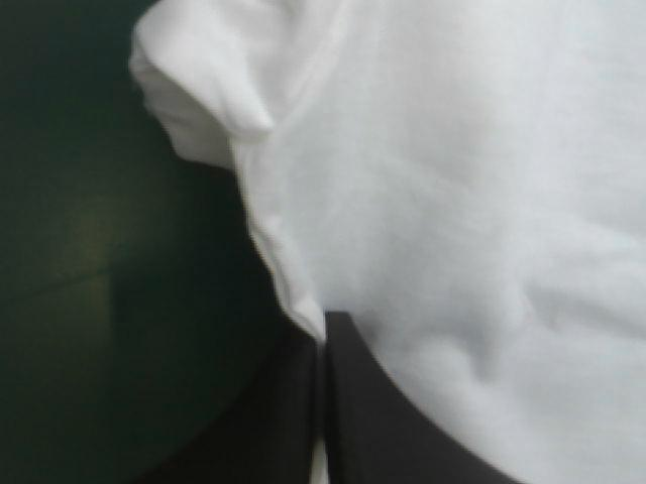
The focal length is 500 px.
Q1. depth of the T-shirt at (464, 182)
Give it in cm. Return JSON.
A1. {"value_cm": 12.6}

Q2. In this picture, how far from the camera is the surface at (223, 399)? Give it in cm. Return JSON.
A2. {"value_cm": 13.2}

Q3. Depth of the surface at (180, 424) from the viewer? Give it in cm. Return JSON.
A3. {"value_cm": 13.3}

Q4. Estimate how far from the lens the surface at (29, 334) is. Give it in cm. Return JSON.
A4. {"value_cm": 12.7}

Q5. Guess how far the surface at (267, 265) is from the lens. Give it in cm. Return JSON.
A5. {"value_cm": 12.3}

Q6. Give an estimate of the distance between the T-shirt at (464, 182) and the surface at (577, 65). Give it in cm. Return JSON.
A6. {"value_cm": 4.3}

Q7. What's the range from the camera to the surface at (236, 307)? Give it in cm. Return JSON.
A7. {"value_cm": 12.8}

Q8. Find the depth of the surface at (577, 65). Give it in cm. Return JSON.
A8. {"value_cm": 12.9}

